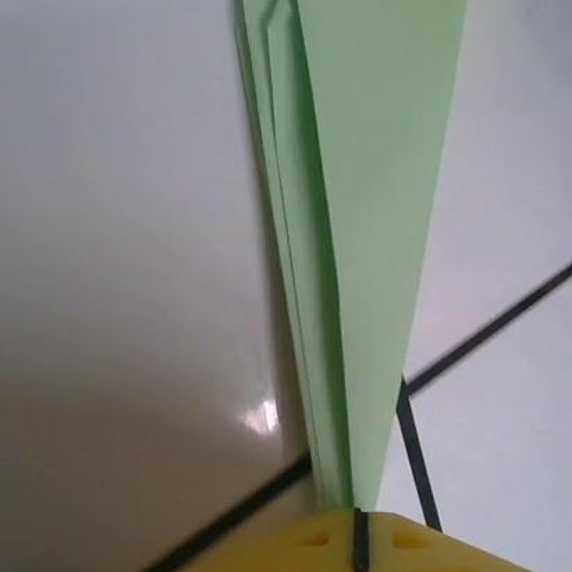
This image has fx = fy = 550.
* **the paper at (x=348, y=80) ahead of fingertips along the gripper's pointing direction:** 29mm.
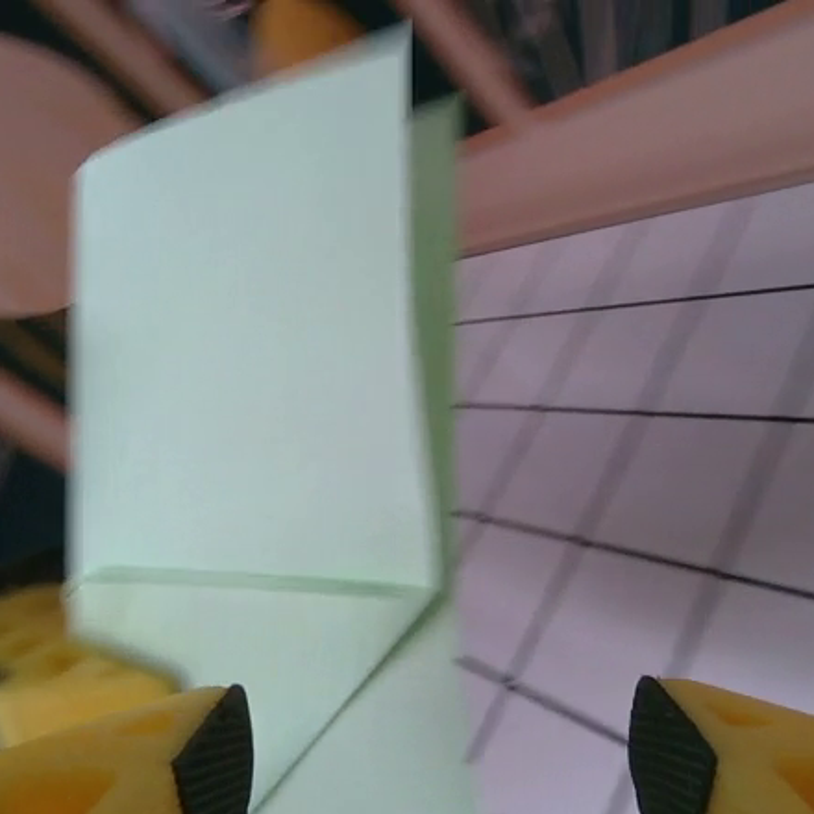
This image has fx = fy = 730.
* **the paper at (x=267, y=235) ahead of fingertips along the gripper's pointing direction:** 85mm.
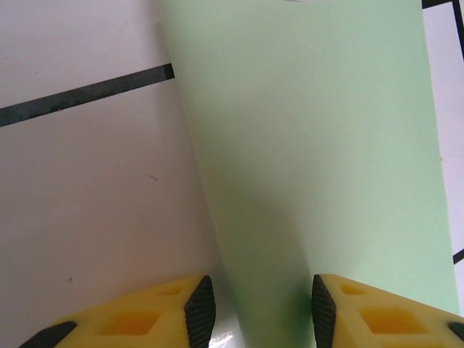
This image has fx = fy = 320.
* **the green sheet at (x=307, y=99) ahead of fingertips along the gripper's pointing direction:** 29mm.
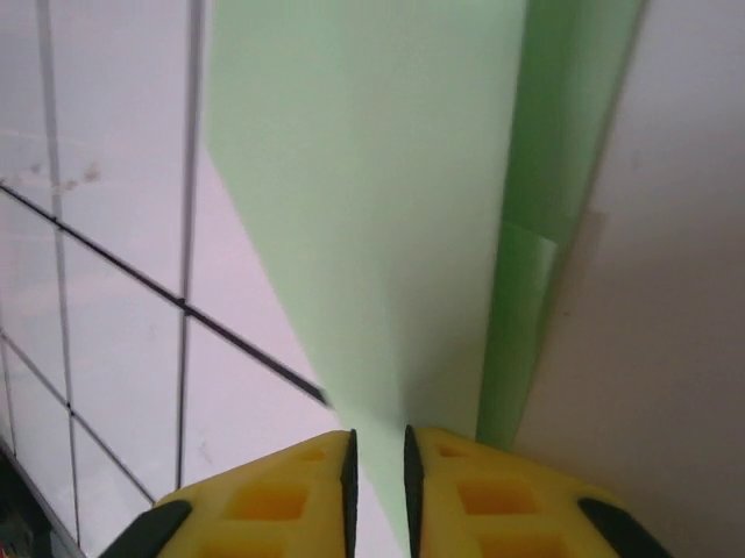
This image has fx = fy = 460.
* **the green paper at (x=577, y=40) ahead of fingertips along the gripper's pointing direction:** 11mm.
